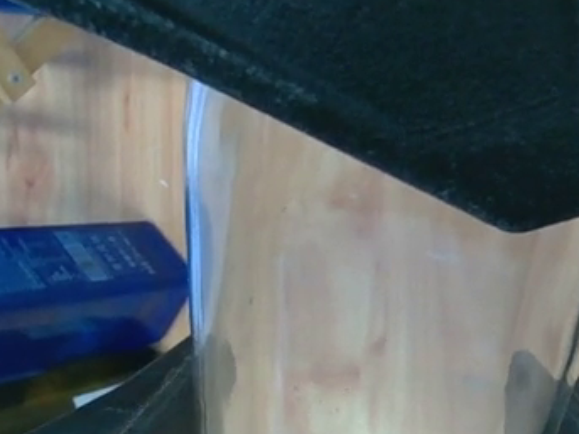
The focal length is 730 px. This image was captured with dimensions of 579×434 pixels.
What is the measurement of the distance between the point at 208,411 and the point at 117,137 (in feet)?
1.319

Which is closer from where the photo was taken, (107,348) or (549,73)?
(549,73)

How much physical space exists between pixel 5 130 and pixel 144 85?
15.4 centimetres

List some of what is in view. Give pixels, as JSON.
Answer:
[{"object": "clear glass wine bottle", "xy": [377, 360]}]

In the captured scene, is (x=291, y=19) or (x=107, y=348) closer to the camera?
(x=291, y=19)

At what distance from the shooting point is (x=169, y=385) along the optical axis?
0.373ft

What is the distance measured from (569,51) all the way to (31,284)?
36.0 cm

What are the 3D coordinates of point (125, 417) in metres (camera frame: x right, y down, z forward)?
(-0.022, 0.027, 0.100)

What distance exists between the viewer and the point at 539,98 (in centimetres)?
6.0

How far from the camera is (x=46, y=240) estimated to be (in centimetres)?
41.4

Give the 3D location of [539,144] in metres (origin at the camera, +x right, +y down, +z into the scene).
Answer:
(0.022, -0.006, 0.061)

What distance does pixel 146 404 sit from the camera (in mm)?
105

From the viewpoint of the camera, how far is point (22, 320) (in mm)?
377

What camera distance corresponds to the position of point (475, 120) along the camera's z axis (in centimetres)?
6.1

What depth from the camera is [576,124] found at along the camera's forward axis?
0.061m

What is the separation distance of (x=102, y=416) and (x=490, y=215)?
0.062 m

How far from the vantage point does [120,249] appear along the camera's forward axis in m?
0.446
